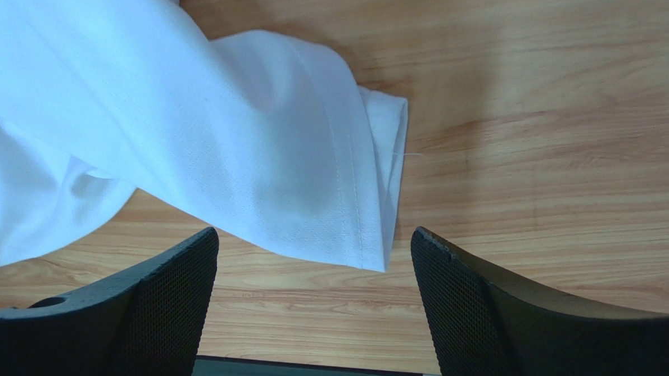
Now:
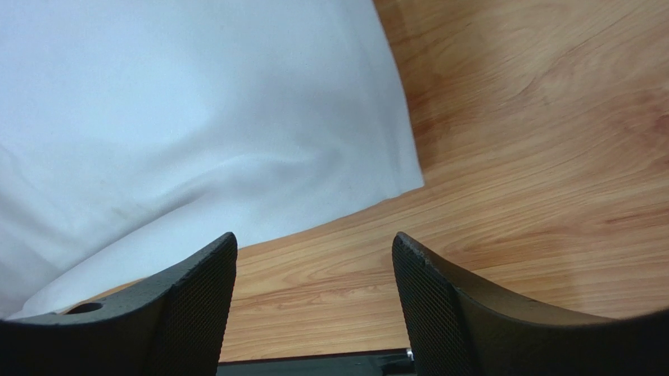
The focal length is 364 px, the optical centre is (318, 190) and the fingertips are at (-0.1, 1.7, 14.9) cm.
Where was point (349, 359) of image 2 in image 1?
[350, 375]
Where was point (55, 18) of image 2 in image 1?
out of view
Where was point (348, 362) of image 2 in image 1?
out of view
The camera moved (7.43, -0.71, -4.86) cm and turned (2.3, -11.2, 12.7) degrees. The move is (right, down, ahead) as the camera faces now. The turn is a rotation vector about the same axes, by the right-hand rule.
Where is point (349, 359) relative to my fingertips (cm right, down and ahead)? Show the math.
In image 1: (350, 375)
Lens distortion: small
With the camera's turn undone = (350, 375) rotated by (-2.3, 11.2, -12.7) degrees = (470, 383)
Shift in x = 470 - 349 = 121 px
Pixels from centre = 470 - 318 = 152 px
Depth = (focal length * move right - pixels from centre * move ahead) / shift = (364 * 7.43 - 152 * (-4.86)) / 121 = (2704.52 - (-738.72)) / 121 = 3443.24 / 121 = 28.5 cm
Right of the camera = (x - centre x) * depth / focal length = (349 - 318) * 28.5 / 364 = 2.4 cm
Down from the camera = (y - centre y) * depth / focal length = (359 - 190) * 28.5 / 364 = 13.2 cm
Offset = (right, down, depth) - fingertips = (2.4, 13.2, 28.5) - (-0.1, 1.7, 14.9) = (2.5, 11.5, 13.6) cm
Between the fingers? no
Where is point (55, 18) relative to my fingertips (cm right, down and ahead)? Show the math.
In image 1: out of view, so can't triangulate
Depth: about 21.1 cm
Right of the camera: about -15.5 cm
Down from the camera: about -10.2 cm
Offset = (right, down, depth) - fingertips = (-15.5, -10.2, 21.1) - (-0.1, 1.7, 14.9) = (-15.4, -11.9, 6.2) cm
Between the fingers? no
